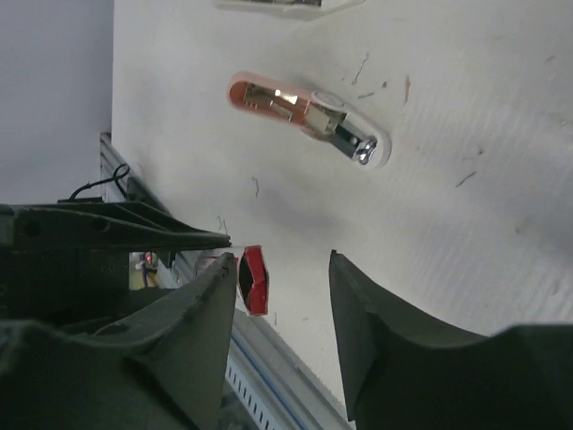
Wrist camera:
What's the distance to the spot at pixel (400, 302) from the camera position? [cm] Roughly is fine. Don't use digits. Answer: Nine centimetres
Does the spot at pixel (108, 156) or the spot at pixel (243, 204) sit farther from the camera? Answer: The spot at pixel (108, 156)
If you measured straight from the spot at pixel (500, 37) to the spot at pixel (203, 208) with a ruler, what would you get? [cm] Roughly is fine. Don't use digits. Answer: Thirty-four centimetres
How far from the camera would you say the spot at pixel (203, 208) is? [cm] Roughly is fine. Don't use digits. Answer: Forty-three centimetres
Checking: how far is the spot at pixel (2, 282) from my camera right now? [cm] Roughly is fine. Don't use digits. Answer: Seventeen centimetres
